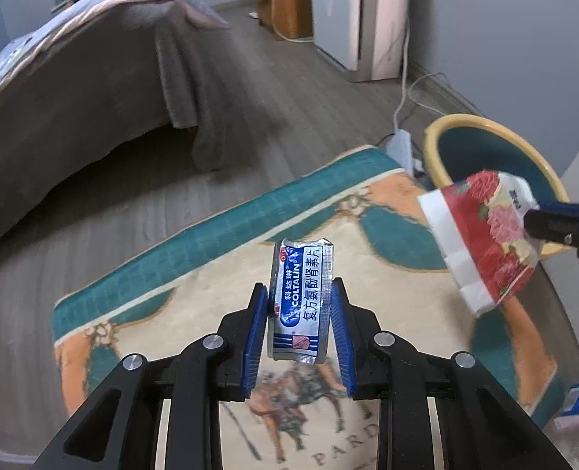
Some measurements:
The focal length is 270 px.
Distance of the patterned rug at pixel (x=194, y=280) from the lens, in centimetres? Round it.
27 cm
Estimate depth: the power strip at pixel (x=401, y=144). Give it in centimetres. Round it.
59 cm
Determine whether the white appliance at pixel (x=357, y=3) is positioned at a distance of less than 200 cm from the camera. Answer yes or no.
yes
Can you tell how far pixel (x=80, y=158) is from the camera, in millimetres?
551 mm
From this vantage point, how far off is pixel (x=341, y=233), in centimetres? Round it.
28 cm
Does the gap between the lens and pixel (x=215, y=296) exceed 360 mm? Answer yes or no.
no
